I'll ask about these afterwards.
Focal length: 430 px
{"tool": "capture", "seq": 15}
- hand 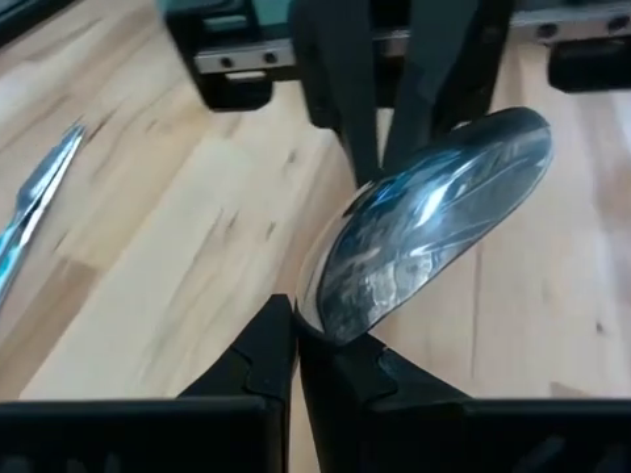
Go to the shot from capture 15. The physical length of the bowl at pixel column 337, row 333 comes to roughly 6.2cm.
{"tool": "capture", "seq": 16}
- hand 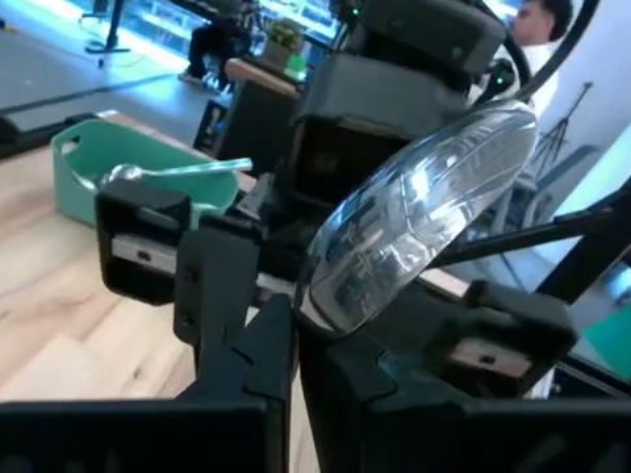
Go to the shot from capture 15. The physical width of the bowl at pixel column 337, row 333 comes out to 2.0cm.
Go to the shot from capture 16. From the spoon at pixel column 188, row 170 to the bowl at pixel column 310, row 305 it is 48.0cm.
